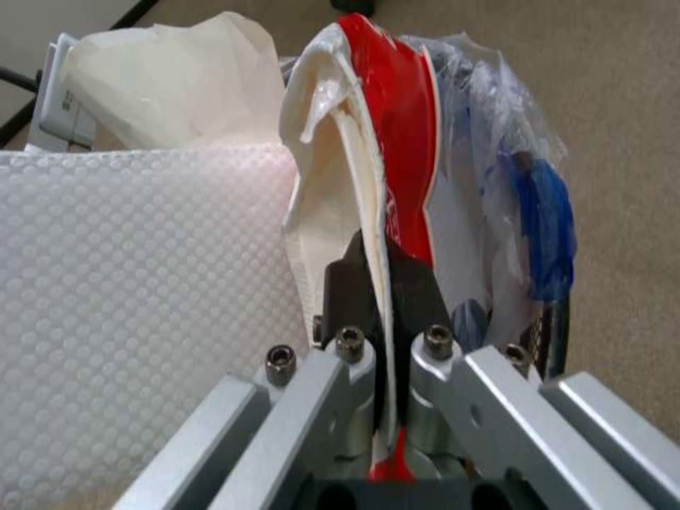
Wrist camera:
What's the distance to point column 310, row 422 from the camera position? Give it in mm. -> Approximately 69mm.
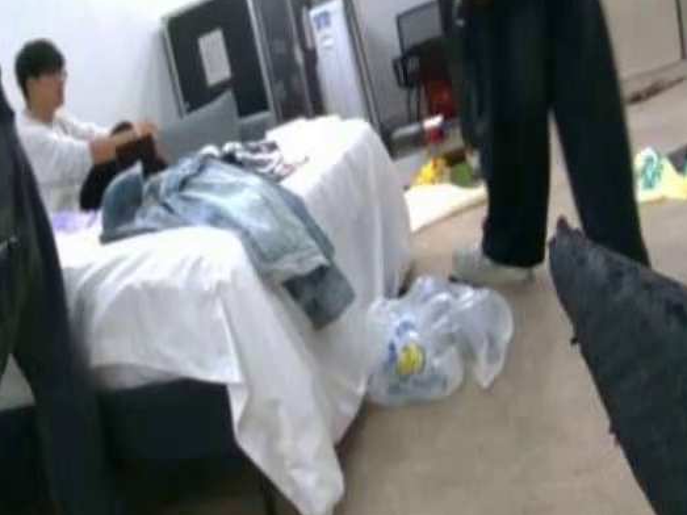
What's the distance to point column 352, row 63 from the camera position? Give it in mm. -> Approximately 5094mm.
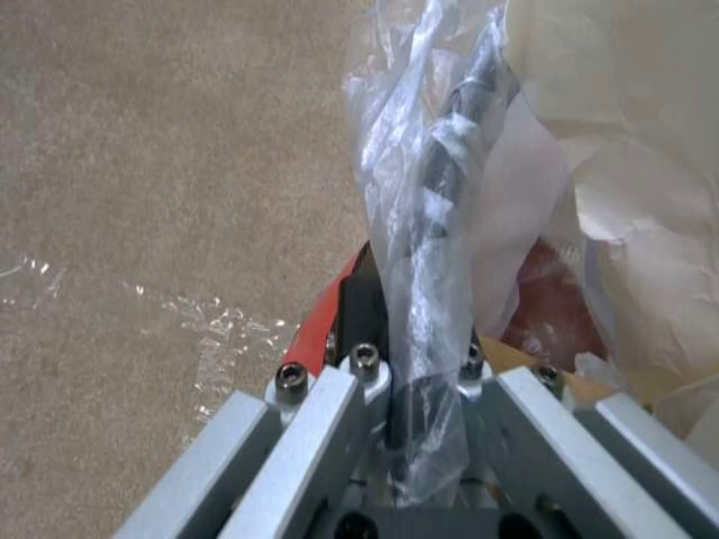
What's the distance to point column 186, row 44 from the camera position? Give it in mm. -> Approximately 600mm.
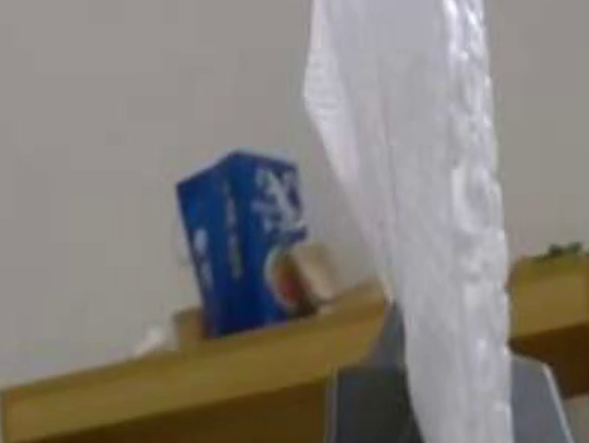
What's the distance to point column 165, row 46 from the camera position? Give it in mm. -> Approximately 2106mm.
